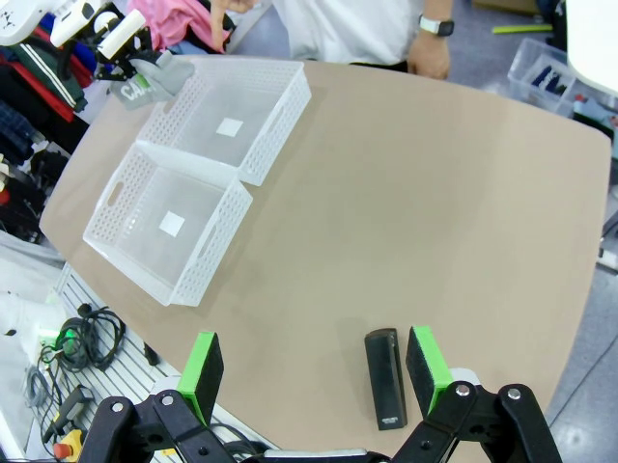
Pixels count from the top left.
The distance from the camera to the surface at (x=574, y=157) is 15.4 in.
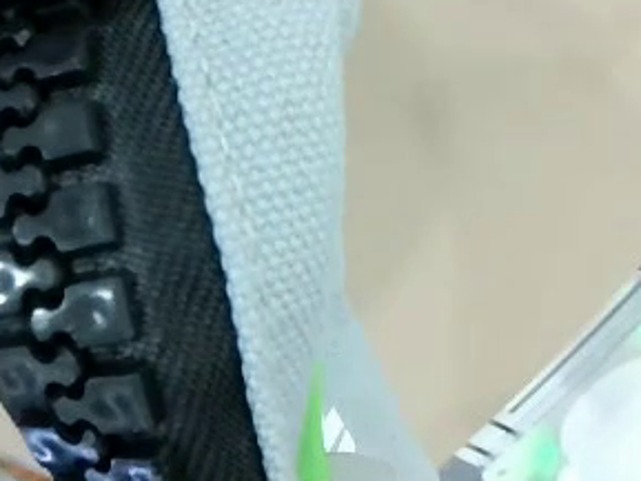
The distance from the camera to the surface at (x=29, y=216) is 2.5 in.
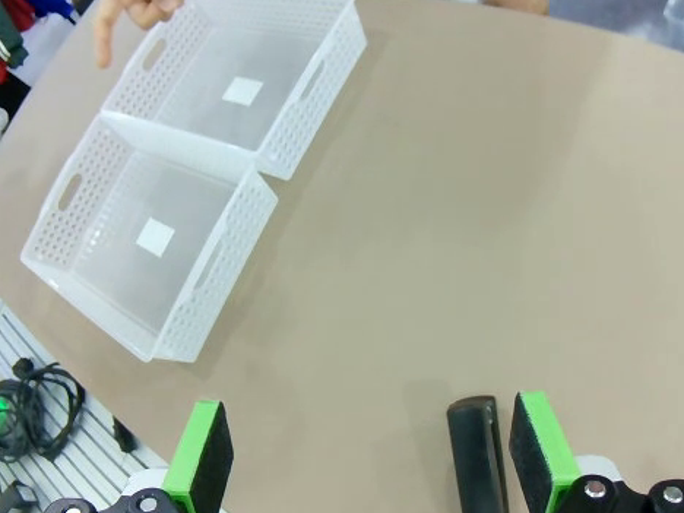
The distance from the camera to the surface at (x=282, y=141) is 20.4 in.
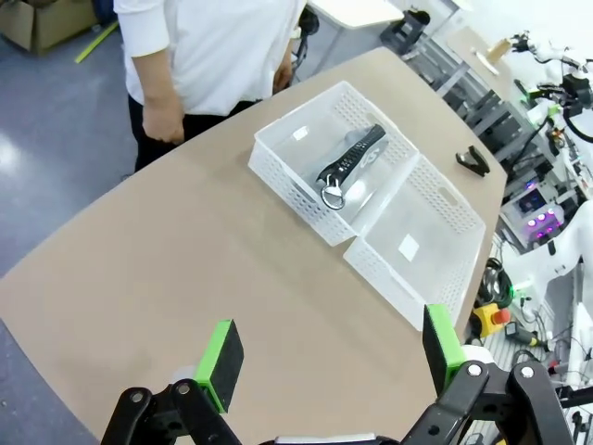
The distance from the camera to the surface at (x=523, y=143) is 79.0 in.
